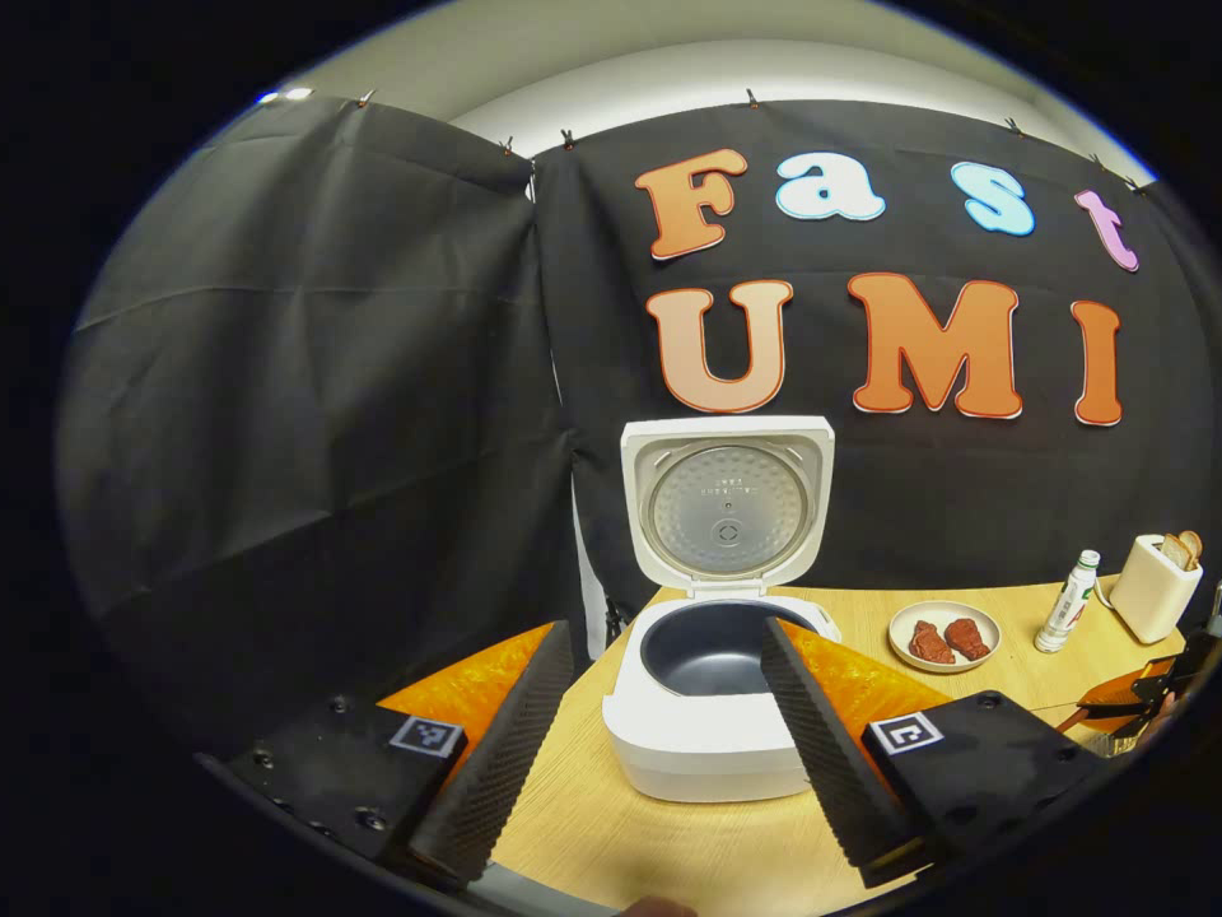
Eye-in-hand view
For my lab report, what is the width of the lid at column 726, row 475?
1) 23.2 cm 2) 10.7 cm

1

Would you say the lid at column 726, row 475 or the plate is farther from the camera?
1) the lid 2) the plate

2

